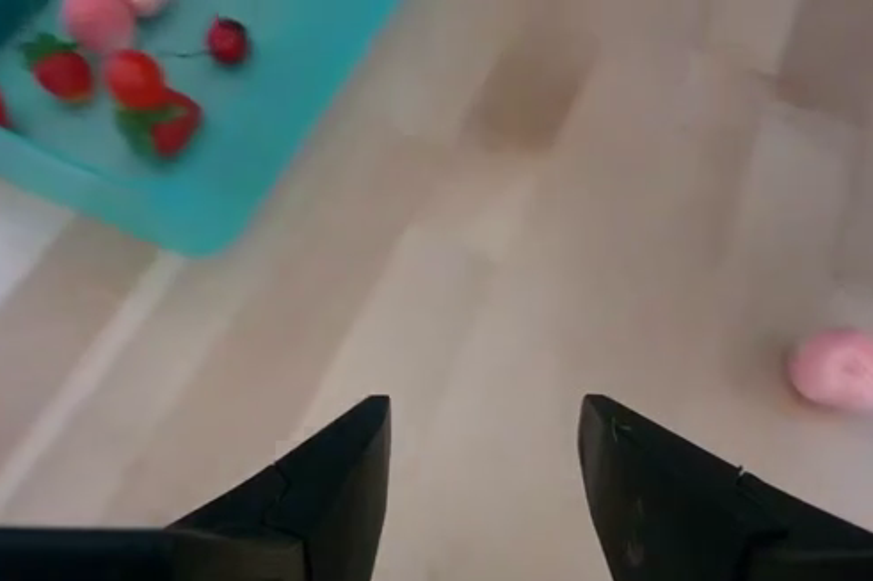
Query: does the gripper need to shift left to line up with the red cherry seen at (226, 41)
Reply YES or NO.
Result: YES
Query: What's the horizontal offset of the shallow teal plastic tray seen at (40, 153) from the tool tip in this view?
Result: left by 14.6 cm
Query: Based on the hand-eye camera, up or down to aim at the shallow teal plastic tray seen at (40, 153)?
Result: up
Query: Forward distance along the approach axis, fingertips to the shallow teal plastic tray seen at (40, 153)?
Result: approx. 11.4 cm
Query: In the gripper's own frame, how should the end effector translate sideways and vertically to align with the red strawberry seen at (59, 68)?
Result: left by 18.5 cm, up by 7.9 cm
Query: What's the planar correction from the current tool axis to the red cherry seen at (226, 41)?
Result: left by 11.0 cm, up by 9.2 cm
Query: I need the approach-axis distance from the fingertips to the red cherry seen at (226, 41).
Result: approx. 22.3 cm
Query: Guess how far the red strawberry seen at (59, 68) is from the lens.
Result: approx. 27.4 cm
